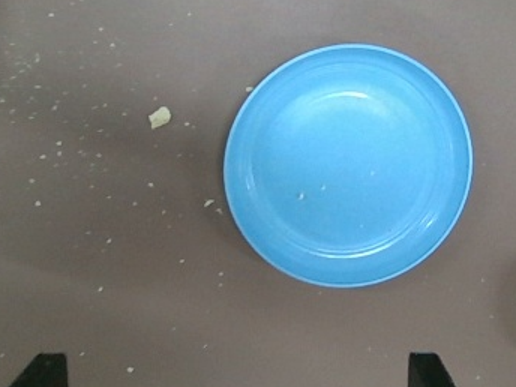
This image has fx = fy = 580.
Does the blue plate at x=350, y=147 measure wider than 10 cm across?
yes
